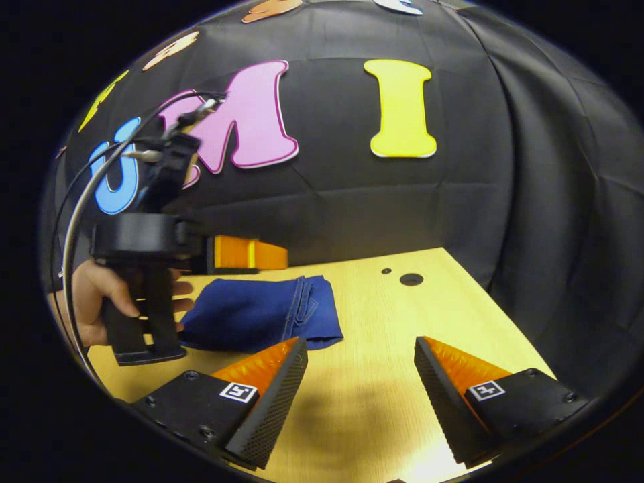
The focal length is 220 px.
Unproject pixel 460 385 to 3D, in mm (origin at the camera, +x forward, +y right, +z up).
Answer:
(61, 60, -75)

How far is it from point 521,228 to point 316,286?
57.0cm

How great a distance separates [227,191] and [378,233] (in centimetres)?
39.6

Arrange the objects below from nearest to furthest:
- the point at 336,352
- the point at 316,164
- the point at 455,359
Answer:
the point at 455,359 < the point at 336,352 < the point at 316,164

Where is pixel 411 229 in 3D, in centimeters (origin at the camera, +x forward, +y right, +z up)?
(51.2, 22.8, 3.7)

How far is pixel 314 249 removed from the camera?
0.565m

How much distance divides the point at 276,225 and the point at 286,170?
0.511 feet

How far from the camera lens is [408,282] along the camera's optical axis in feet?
1.433

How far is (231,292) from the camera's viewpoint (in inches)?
18.52

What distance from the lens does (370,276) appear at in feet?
1.618

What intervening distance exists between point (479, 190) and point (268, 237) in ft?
1.867

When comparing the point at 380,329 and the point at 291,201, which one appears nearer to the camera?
the point at 380,329

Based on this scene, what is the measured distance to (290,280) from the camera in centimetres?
51.4

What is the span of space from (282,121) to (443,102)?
0.357m

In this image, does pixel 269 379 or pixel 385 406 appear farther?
pixel 385 406

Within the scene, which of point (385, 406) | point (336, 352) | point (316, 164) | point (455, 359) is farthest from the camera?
point (316, 164)

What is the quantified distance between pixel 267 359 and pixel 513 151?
2.249ft

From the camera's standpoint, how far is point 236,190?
1.542 feet

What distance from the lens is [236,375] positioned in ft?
0.280

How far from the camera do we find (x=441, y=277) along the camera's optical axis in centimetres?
41.9

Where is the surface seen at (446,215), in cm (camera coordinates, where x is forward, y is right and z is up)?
(47.9, 31.6, 8.0)

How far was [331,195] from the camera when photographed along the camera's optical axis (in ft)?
1.555

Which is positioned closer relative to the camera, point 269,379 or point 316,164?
point 269,379
